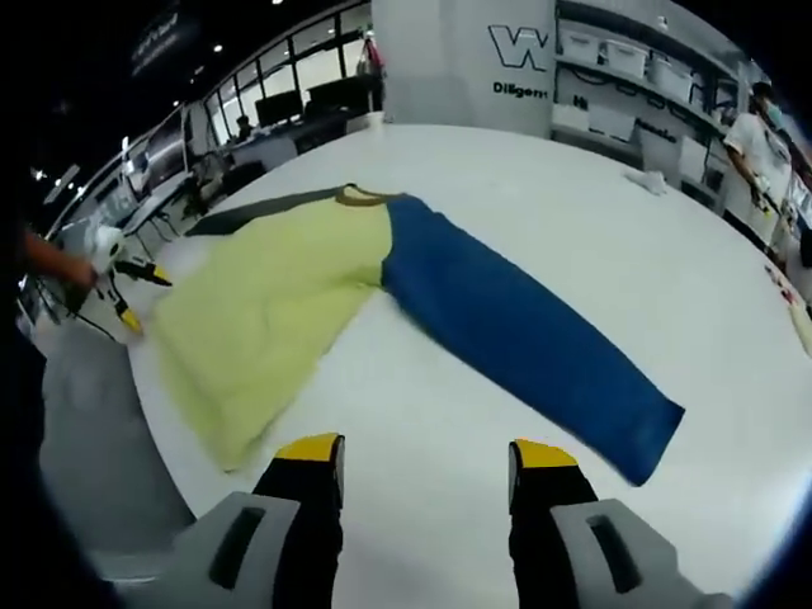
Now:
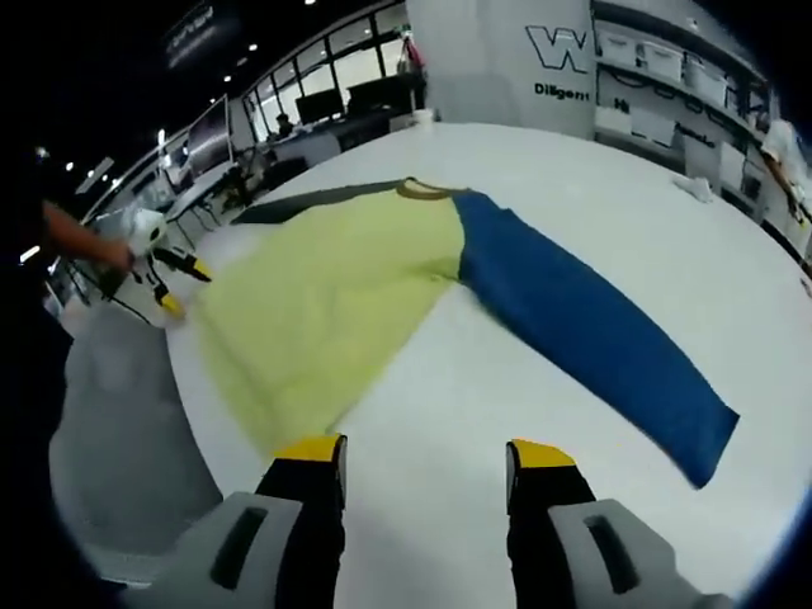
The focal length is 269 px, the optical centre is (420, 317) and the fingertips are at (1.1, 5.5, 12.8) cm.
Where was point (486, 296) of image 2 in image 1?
[406, 301]
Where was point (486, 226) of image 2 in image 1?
[415, 231]
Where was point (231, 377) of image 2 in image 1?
[184, 389]
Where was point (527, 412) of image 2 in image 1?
[445, 415]
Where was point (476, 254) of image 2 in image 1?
[400, 260]
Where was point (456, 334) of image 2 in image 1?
[376, 340]
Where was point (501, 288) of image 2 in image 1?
[423, 294]
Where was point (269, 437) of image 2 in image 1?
[221, 445]
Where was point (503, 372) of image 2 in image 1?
[420, 376]
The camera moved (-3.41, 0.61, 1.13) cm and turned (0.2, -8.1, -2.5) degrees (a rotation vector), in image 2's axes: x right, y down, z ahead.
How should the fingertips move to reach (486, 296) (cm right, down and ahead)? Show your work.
In image 1: (406, 301)
Lens distortion: small
Corrected for the turn = (406, 301) rotated by (-0.2, 8.1, 2.5) degrees = (445, 302)
Disparity in x = 445 - 486 = -41 px
Pixels from centre = 445 - 420 = 25 px
Depth = (focal length × move right - pixels from centre × move ahead) / disparity = (269 × (-3.41) - 25 × 1.13) / (-41) = (-917.29 - 28.25) / (-41) = -945.54 / (-41) = 23.1 cm
Right of the camera = (x - centre x) × depth / focal length = (486 - 420) × 23.1 / 269 = 5.7 cm
Down from the camera = (y - centre y) × depth / focal length = (296 - 317) × 23.1 / 269 = -1.8 cm
Offset = (right, down, depth) - fingertips = (5.7, -1.8, 23.1) - (1.1, 5.5, 12.8) = (4.6, -7.3, 10.3) cm
Is that point where the fingertips would close? no
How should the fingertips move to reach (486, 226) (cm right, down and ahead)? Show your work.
In image 1: (415, 231)
Lens distortion: too large to triangulate
Depth by eye ≈ 30.2 cm
Right of the camera ≈ 7.8 cm
Down from the camera ≈ -10.9 cm
Offset = (right, down, depth) - fingertips = (7.8, -10.9, 30.2) - (1.1, 5.5, 12.8) = (6.7, -16.4, 17.4) cm
Is that point where the fingertips would close? no
